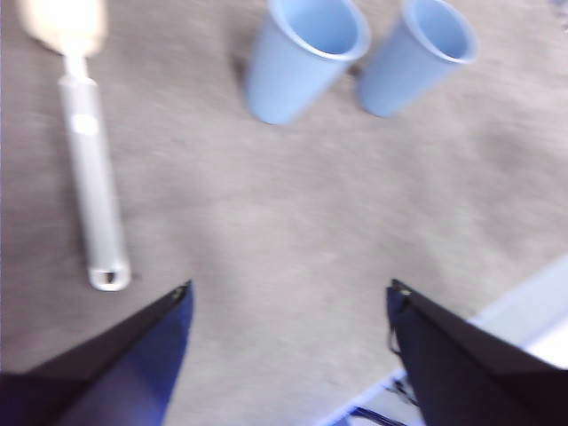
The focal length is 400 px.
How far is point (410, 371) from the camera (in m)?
0.113
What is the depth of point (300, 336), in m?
0.321
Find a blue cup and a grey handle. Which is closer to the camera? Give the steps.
Blue cup: pixel (287, 67), depth ≈ 32.1 cm
Grey handle: pixel (107, 259), depth ≈ 27.9 cm
Comparison: 27.9 < 32.1
Closer to the camera: grey handle
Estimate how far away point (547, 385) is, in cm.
6.3
